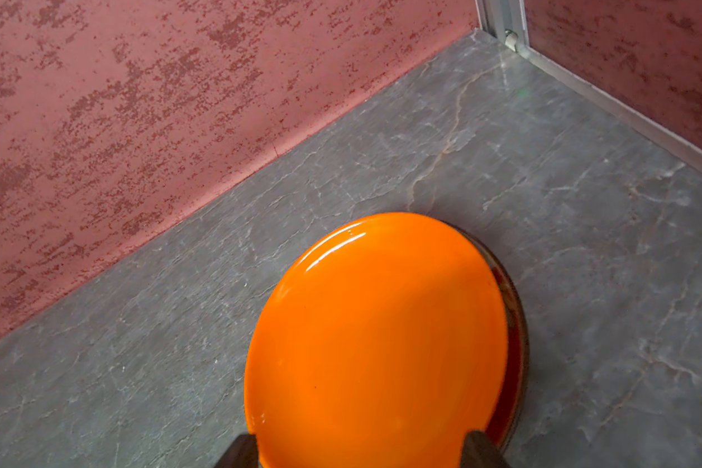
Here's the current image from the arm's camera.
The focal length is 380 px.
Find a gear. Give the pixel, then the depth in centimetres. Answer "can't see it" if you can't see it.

can't see it

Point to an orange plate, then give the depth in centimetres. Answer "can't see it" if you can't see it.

column 375, row 357, 21 cm

